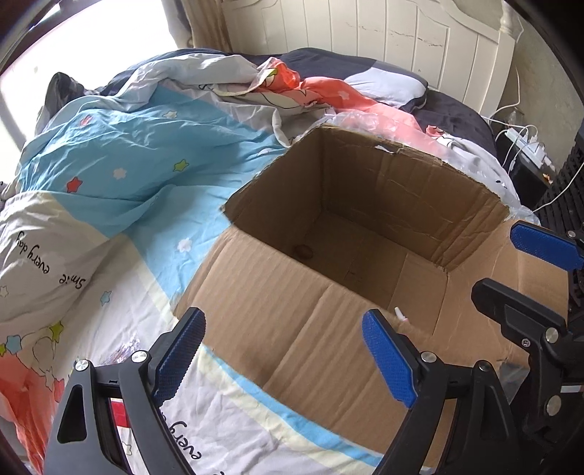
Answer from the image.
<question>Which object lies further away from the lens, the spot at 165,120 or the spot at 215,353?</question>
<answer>The more distant is the spot at 165,120.</answer>
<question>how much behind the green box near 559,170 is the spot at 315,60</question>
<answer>I'd need a view that shows the green box, and this one doesn't.</answer>
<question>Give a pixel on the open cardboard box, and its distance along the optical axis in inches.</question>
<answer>256,292, 5.5 inches</answer>
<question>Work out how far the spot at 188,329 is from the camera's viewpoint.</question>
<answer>The camera is 3.6 inches from the spot at 188,329.</answer>
